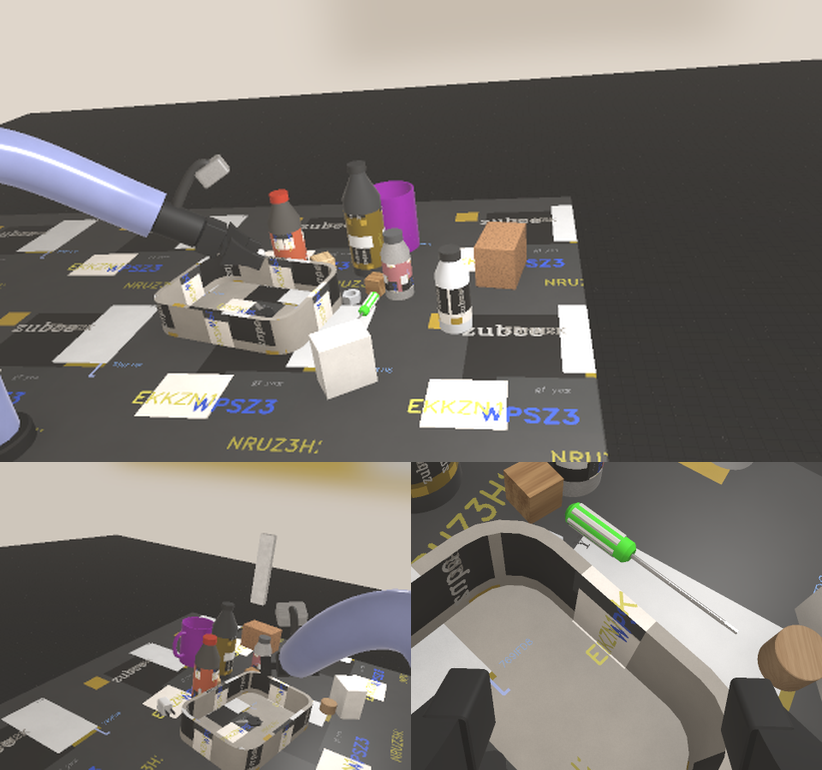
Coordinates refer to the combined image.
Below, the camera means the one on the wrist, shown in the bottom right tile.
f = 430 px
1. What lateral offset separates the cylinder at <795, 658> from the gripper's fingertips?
right: 4.1 inches
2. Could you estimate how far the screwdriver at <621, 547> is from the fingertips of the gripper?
about 6.7 inches
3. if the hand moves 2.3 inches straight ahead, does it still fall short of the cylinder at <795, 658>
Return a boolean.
true
